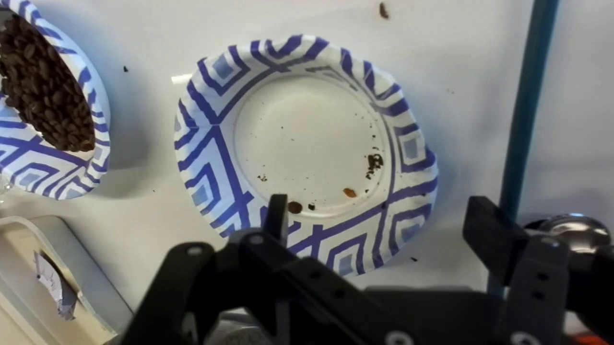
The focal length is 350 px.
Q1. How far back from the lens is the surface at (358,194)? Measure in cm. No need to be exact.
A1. Approx. 23 centimetres.

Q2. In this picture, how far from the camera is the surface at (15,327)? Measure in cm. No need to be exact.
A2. Approx. 45 centimetres.

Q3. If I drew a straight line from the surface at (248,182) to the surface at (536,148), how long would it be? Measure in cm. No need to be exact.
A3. Approx. 18 centimetres.

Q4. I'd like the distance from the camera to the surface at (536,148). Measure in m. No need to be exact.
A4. Approx. 0.19 metres.

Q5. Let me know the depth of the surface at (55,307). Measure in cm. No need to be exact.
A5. Approx. 42 centimetres.

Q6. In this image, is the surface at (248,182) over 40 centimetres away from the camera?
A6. No.

